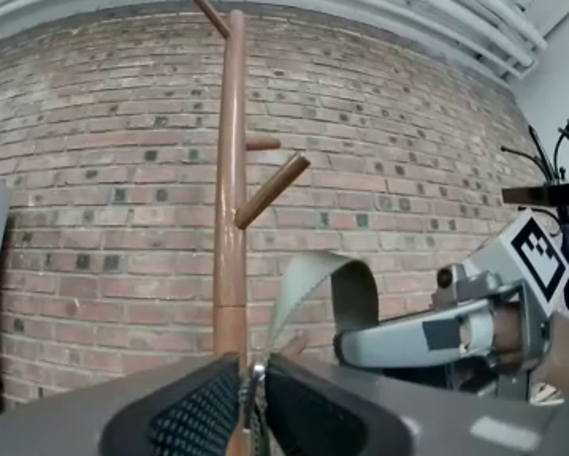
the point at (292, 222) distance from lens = 608 mm
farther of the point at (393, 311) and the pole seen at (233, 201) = the point at (393, 311)
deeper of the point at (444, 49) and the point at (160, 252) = the point at (444, 49)
